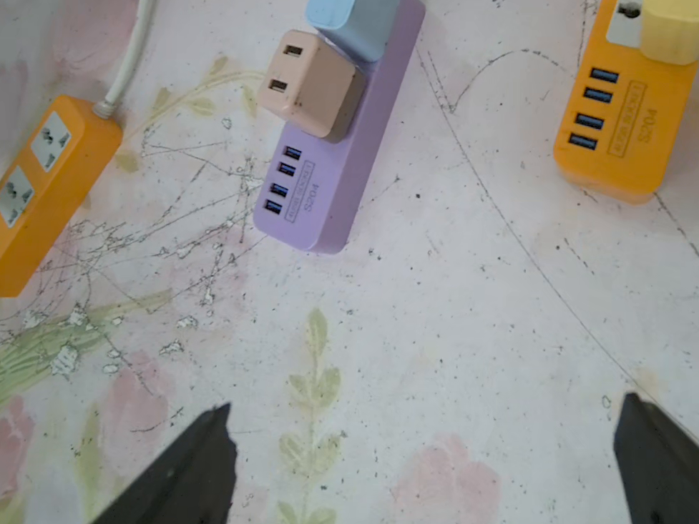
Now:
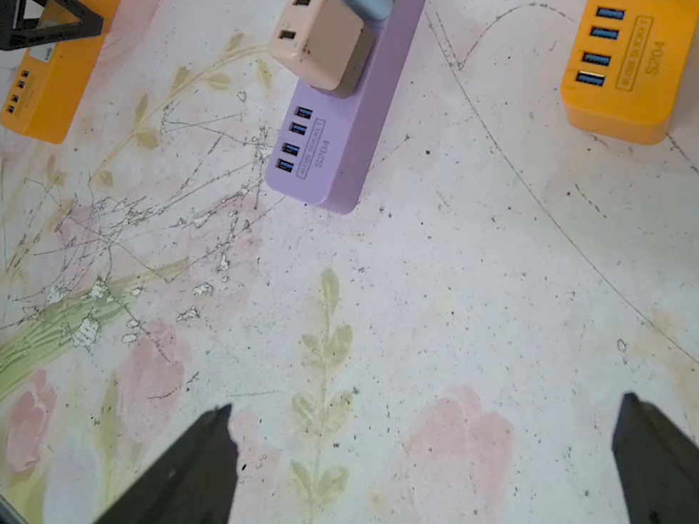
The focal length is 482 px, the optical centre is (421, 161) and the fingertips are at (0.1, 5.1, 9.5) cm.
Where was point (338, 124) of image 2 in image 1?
[328, 168]
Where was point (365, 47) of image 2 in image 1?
[357, 91]
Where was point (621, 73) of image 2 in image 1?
[613, 138]
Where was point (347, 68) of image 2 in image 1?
[338, 115]
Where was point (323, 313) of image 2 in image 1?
[310, 354]
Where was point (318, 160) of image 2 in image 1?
[307, 204]
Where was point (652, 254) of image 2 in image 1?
[638, 314]
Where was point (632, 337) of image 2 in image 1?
[616, 394]
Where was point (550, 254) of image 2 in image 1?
[538, 307]
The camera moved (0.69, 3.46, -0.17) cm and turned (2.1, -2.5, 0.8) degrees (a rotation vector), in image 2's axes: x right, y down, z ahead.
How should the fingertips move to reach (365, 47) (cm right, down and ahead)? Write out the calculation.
Same point in image 1: (357, 91)
Lens distortion: small
Without the rotation = (357, 91) rotated by (-2.1, 2.5, -0.8) degrees = (378, 110)
Disparity in y = 110 - 47 = 63 px
Pixels from centre = 110 - 161 = -51 px
Depth = (focal length × move down - pixels from centre × move ahead) / disparity = (482 × 3.46 - (-51) × (-0.17)) / 63 = (1667.72 - 8.67) / 63 = 1659.05 / 63 = 26.3 cm
Right of the camera ≈ -3.0 cm
Down from the camera ≈ -5.8 cm
From the fingertips = (right, down, depth) - fingertips = (-3.0, -5.8, 26.3) - (0.1, 5.1, 9.5) = (-3.1, -10.9, 16.8) cm
Would the fingertips close on that exact spot? no
